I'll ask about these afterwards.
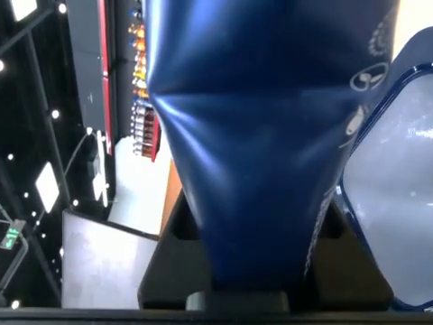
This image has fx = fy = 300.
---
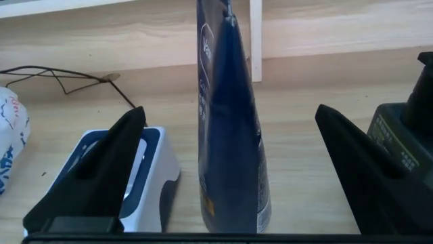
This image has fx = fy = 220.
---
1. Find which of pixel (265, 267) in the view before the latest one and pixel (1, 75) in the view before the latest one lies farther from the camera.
Pixel (1, 75) in the view before the latest one.
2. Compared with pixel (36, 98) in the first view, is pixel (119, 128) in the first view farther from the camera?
No.
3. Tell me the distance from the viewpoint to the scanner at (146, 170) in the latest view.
0.6 feet.
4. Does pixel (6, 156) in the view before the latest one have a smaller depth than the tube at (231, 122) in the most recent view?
No.
